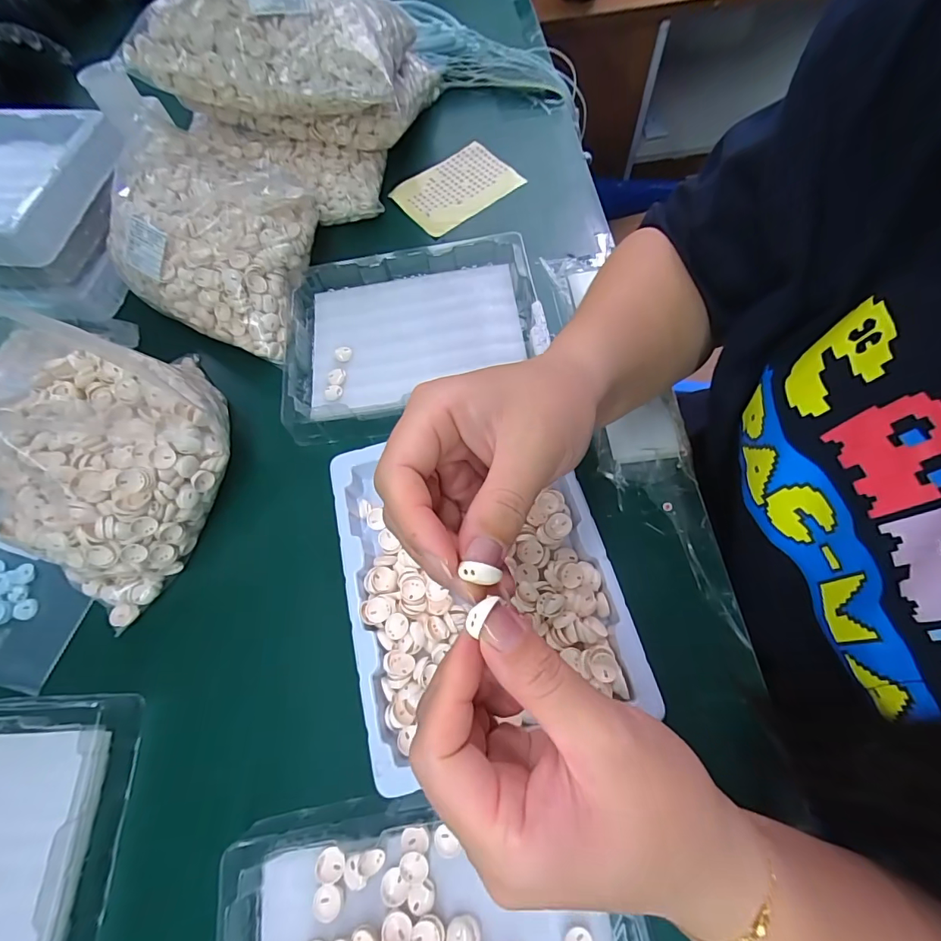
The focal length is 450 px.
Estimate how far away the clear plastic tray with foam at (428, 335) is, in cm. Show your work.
Edges: (282, 382), (548, 335)
Physical size ≈ 23.7 cm
Size in pixels = sqrt((548 - 282)^2 + (382 - 335)^2) = 270 px
Depth = focal length * physical size / size in pixels = 450 * 23.7 / 270 = 39.5 cm
